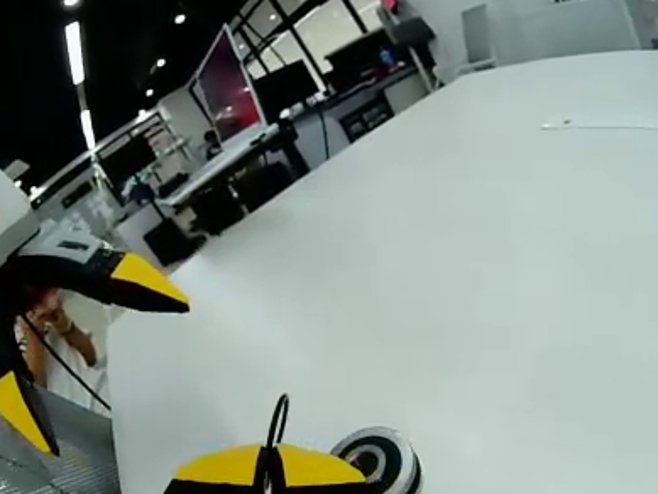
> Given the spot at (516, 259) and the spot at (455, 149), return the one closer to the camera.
The spot at (516, 259)
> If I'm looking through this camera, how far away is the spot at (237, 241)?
21.9 in
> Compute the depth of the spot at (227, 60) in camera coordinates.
25.7 in
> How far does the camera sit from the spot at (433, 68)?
86.1 in
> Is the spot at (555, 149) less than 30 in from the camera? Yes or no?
Yes
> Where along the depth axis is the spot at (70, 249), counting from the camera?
7.2 in
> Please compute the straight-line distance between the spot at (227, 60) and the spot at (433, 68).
78.3 in
